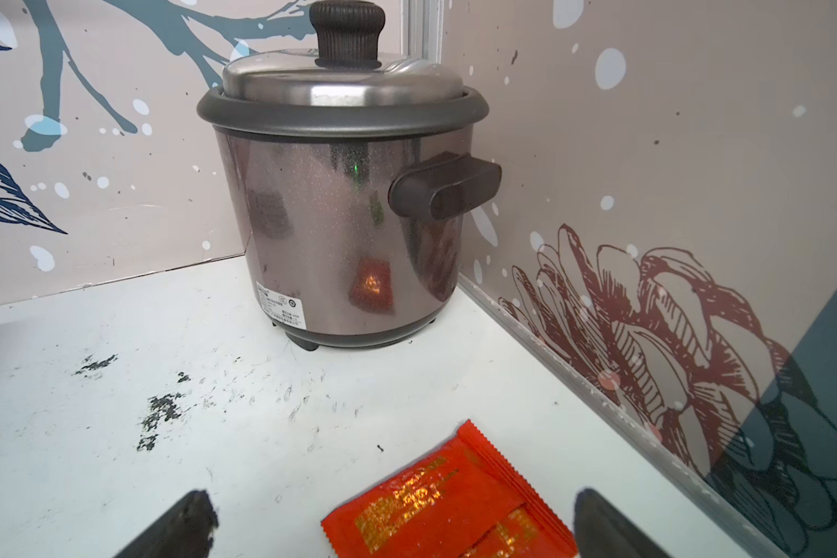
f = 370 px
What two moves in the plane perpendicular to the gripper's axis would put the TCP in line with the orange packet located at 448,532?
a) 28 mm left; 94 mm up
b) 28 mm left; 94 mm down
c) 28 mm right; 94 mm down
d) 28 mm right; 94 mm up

c) 28 mm right; 94 mm down

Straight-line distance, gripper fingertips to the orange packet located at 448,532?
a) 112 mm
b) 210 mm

a) 112 mm

